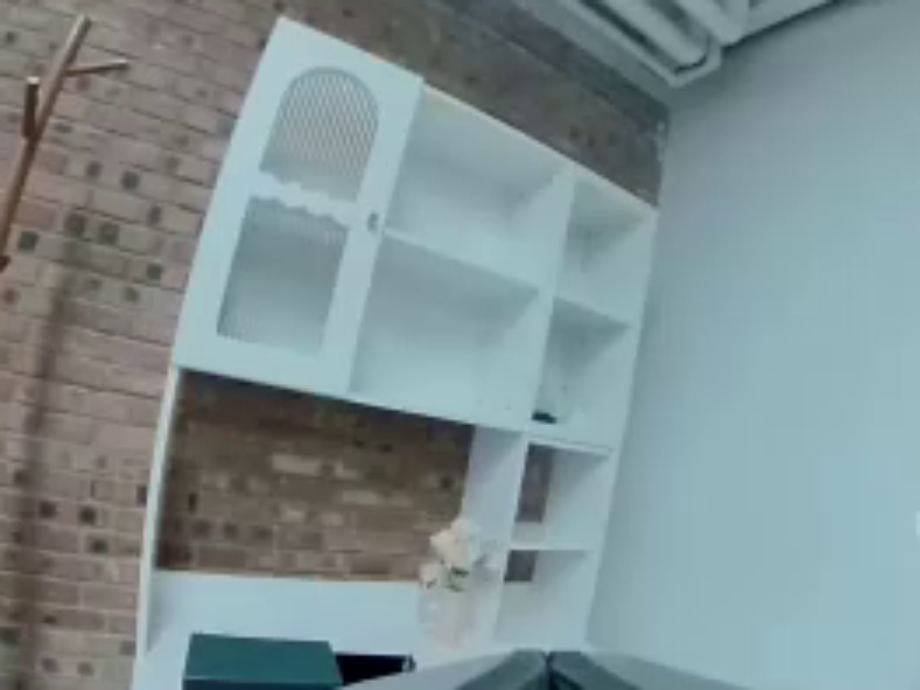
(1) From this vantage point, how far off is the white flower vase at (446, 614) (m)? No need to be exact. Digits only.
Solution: 1.11
